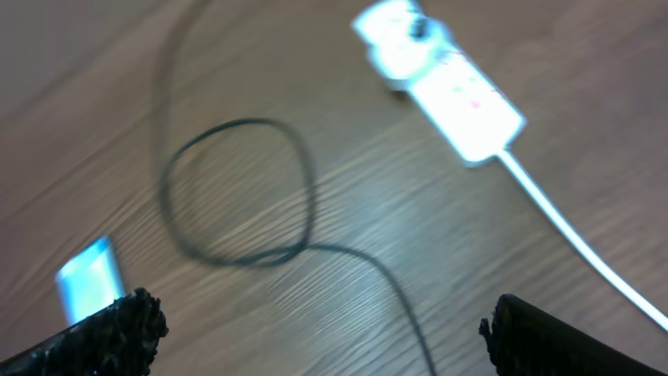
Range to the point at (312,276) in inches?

13.8 inches

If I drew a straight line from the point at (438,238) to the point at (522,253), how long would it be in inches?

2.9 inches

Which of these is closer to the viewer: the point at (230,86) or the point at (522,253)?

The point at (522,253)

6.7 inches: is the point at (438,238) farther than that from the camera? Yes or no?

Yes

